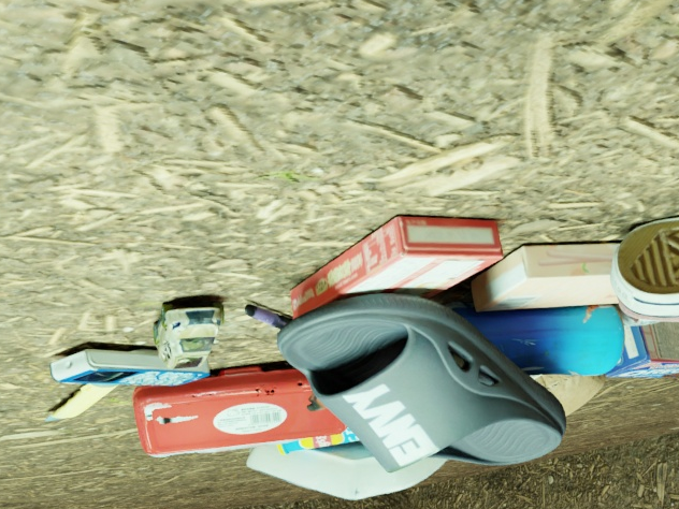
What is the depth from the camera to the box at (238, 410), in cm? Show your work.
Edge pixels: (139, 443), (333, 414)
Actual span parallel to the image plane ≈ 19.0 cm
Span in the image = √((333 − 139)² + (443 − 414)²) = 196 px
Focal length ≈ 990 px
Depth = focal length × actual span ÷ span in the image = 990 × 19.0 ÷ 196 = 96.0 cm
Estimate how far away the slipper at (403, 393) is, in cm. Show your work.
Edge pixels: (278, 335), (561, 440)
Actual span parallel to the image plane ≈ 21.3 cm
Span in the image = √((561 − 278)² + (440 − 335)²) = 302 px
Depth = focal length × actual span ÷ span in the image = 990 × 21.3 ÷ 302 = 69.8 cm
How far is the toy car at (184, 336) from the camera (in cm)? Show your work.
Edge pixels: (189, 297), (189, 369)
Actual span parallel to the image plane ≈ 5.1 cm
Span in the image = 369 − 297 = 72 px
Depth = focal length × actual span ÷ span in the image = 990 × 5.1 ÷ 72 = 70.1 cm
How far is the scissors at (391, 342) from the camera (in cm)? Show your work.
Edge pixels: (286, 356), (474, 330)
Actual span parallel to the image plane ≈ 16.3 cm
Span in the image = √((474 − 286)² + (356 − 330)²) = 190 px
Depth = focal length × actual span ÷ span in the image = 990 × 16.3 ÷ 190 = 84.9 cm
